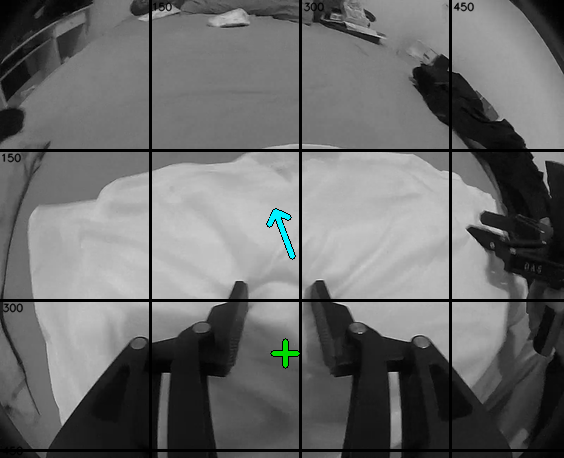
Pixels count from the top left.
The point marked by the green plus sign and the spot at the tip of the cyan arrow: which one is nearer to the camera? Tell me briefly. The point marked by the green plus sign.
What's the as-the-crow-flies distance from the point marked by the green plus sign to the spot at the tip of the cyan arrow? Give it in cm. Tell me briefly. roughly 9.5 centimetres
